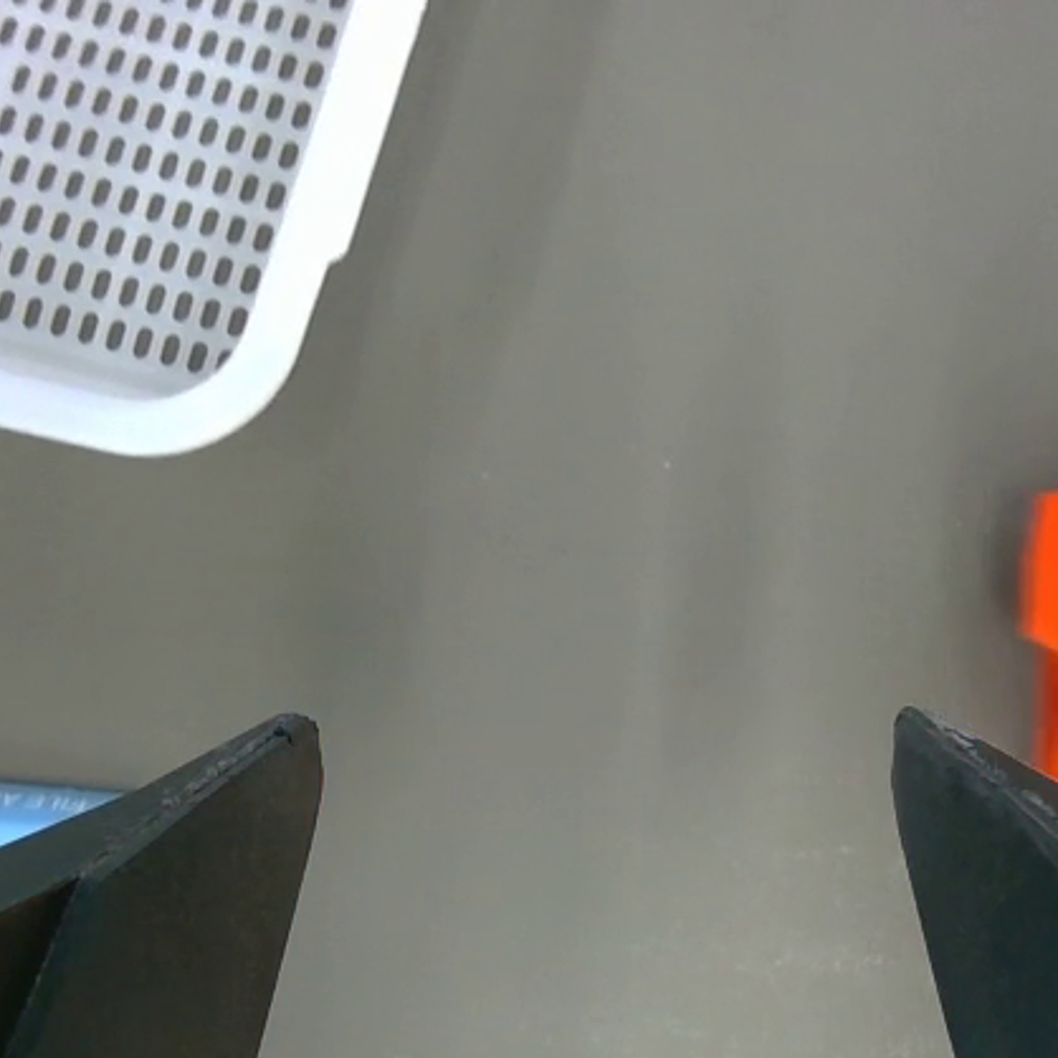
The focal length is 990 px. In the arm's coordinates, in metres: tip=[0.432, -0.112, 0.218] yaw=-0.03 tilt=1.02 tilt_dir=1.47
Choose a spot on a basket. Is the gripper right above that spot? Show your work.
Basket: at (26, 203)
Going straight down, the gripper lands at: (538, 748)
Offset right in the image ~ -0.182 m
Offset up in the image ~ 0.186 m
Image right, in the arm's axes = (cos(yaw), sin(yaw)) = (cos(-0.03), sin(-0.03)) = (1.000, -0.030)
Image up, in the arm's axes = (-sin(yaw), cos(yaw)) = (0.030, 1.000)
Move = offset right * image right + offset up * image up = -0.182 * (1.000, -0.030) + 0.186 * (0.030, 1.000) = (-0.176, 0.191) m
Goal = tip + move = (0.432, -0.112) + (-0.176, 0.191) = (0.256, 0.079) m
Length of the move = sqrt((-0.176)**2 + 0.191**2) = 0.260 m
Lined up (within 0.02 m)? 0.260 >= 0.02, so no
